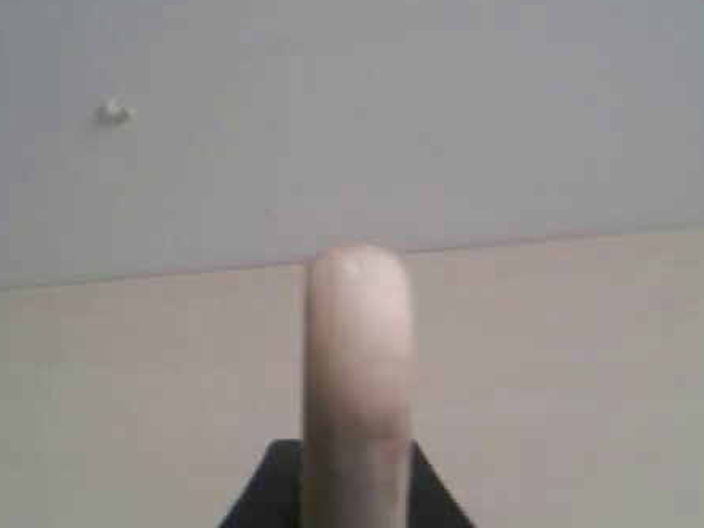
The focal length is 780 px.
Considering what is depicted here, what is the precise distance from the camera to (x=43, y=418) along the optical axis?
0.447 meters

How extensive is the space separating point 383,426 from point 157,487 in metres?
0.329

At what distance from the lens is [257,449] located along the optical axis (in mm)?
391

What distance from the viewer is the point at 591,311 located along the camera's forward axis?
1.436ft

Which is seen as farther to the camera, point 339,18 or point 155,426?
point 339,18

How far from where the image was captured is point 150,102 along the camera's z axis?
50.5cm

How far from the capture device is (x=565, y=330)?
42.6 centimetres

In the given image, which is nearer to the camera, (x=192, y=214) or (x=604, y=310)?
(x=604, y=310)

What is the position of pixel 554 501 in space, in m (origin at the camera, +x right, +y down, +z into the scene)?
(0.084, 0.099, 0.328)

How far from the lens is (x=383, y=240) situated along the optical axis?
0.532 meters

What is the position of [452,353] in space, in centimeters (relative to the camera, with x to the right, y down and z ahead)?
(5.5, 4.9, 42.9)

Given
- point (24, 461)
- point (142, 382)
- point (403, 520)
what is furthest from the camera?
point (142, 382)

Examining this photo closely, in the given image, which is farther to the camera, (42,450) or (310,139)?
(310,139)

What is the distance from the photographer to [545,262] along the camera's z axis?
0.490 metres

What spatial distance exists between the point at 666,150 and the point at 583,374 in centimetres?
16.1

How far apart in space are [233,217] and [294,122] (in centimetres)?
8.5

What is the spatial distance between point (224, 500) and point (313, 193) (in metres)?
0.225

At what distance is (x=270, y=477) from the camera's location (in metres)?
0.102

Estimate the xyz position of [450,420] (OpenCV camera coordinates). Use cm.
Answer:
(4.8, 7.6, 38.3)

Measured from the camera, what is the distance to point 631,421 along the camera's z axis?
36.0 centimetres

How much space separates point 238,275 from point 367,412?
1.574ft

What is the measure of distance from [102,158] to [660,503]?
398mm

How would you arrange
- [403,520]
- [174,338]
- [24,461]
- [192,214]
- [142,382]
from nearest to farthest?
1. [403,520]
2. [24,461]
3. [142,382]
4. [174,338]
5. [192,214]
